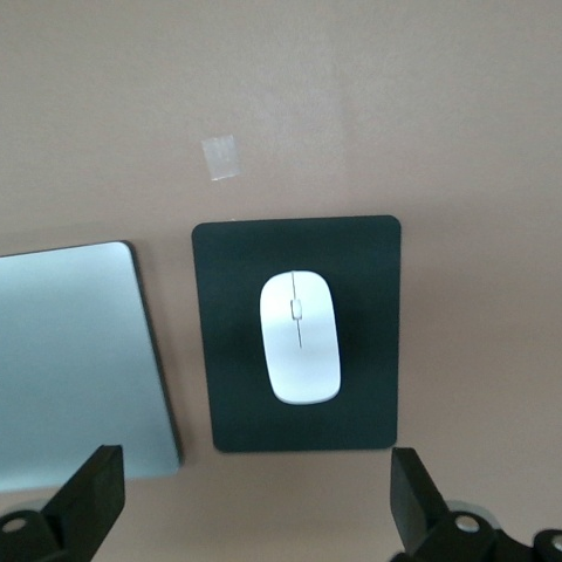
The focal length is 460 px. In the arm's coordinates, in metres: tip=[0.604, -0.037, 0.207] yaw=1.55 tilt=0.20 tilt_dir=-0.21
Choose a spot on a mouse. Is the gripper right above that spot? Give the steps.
Mouse: pixel (297, 315)
Spot straight below the gripper: (283, 292)
Gap right in the picture ≈ 0.011 m
Gap up in the picture ≈ -0.017 m
Picture right, in the arm's axes = (cos(yaw), sin(yaw)) = (cos(1.55), sin(1.55)) = (0.021, 1.000)
Picture up, in the arm's axes = (-sin(yaw), cos(yaw)) = (-1.000, 0.021)
Move = gap right × picture right + gap up × picture up = 0.011 × (0.021, 1.000) + (-0.017) × (-1.000, 0.021) = (0.017, 0.011) m
Goal = tip + move = (0.604, -0.037) + (0.017, 0.011) = (0.621, -0.026) m
Distance to move = √(0.017² + 0.011²) = 0.02025 m
Lined up (within 0.02 m)? 0.02025 ≥ 0.02, so no
